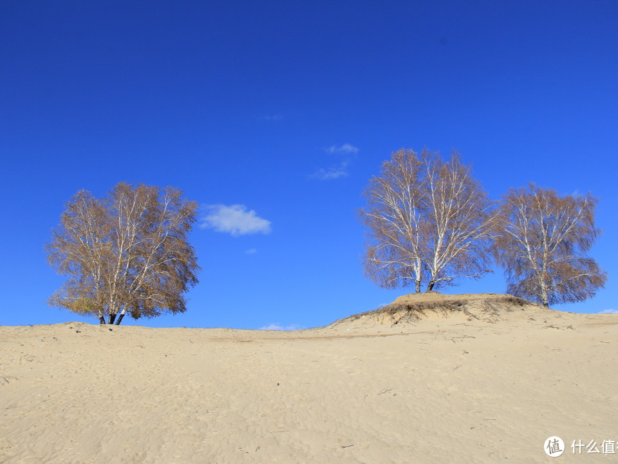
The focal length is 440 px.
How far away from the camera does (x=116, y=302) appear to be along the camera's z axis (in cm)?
2304

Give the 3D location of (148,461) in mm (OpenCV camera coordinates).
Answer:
(-2506, 3571, 6845)

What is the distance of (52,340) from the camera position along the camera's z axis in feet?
47.0

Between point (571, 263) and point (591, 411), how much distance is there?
2253 centimetres

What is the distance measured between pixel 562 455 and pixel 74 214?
25413 millimetres

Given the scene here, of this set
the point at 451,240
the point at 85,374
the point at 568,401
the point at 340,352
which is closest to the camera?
the point at 568,401

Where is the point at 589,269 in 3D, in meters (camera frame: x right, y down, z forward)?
(17.67, 2.38, 27.86)

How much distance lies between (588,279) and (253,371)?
25.0m

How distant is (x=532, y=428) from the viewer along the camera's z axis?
7.84 meters

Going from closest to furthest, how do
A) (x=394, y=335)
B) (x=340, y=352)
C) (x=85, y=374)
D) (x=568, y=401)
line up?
(x=568, y=401)
(x=85, y=374)
(x=340, y=352)
(x=394, y=335)

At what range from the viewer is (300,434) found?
304 inches

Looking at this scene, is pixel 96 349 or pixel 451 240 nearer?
pixel 96 349

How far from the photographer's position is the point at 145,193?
25525 millimetres

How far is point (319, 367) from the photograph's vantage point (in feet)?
37.7

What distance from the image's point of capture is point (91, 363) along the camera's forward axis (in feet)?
38.8

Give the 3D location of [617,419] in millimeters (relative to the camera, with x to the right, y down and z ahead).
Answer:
(5690, 3460, 8151)

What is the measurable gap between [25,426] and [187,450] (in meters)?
3.26

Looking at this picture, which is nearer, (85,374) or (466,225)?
(85,374)

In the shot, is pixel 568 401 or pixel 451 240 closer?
pixel 568 401

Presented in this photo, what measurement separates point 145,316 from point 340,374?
54.5ft

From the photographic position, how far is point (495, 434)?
7.64 meters

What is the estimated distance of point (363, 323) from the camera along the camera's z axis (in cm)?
1947

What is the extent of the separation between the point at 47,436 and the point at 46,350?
6268mm
